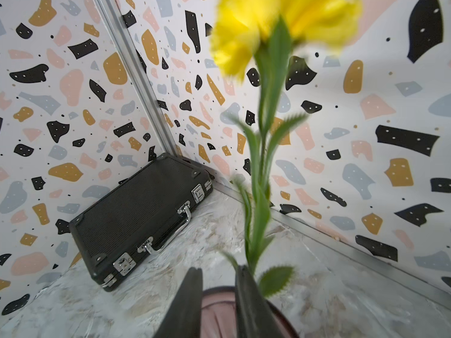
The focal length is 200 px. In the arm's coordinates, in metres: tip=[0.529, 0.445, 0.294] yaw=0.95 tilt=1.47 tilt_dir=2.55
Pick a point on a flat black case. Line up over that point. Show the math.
Flat black case: pixel (137, 213)
Where the gripper would land: below the image
Offset right in the image: about -0.239 m
Offset up in the image: about 0.268 m
Image right, in the arm's axes = (cos(yaw), sin(yaw)) = (cos(0.95), sin(0.95)) = (0.582, 0.813)
Image up, in the arm's axes = (-sin(yaw), cos(yaw)) = (-0.813, 0.582)
Move = offset right * image right + offset up * image up = -0.239 * (0.582, 0.813) + 0.268 * (-0.813, 0.582) = (-0.357, -0.038) m
Goal = tip + move = (0.529, 0.445) + (-0.357, -0.038) = (0.172, 0.407) m
Distance to move = sqrt((-0.357)^2 + (-0.038)^2) = 0.359 m
Lined up already (within 0.02 m)? 0.359 >= 0.02, so no
